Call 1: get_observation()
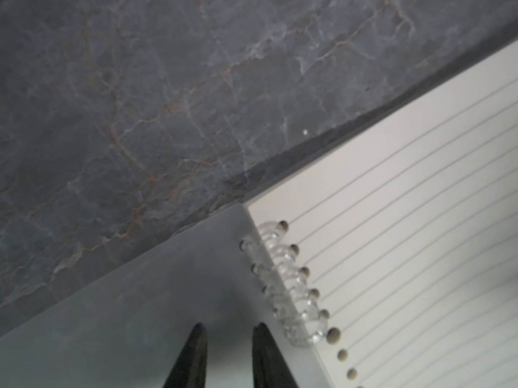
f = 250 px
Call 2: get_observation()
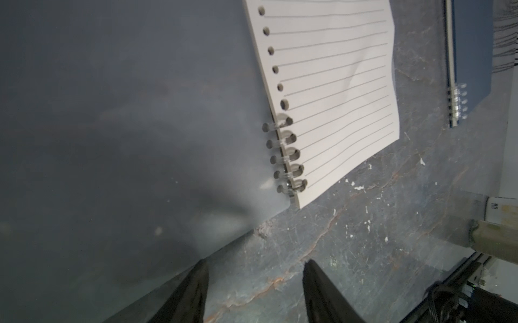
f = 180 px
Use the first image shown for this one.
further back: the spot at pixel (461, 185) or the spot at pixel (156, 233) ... the spot at pixel (461, 185)
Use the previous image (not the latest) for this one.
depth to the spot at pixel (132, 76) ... 8.2 cm
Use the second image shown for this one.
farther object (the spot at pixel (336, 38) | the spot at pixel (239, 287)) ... the spot at pixel (336, 38)
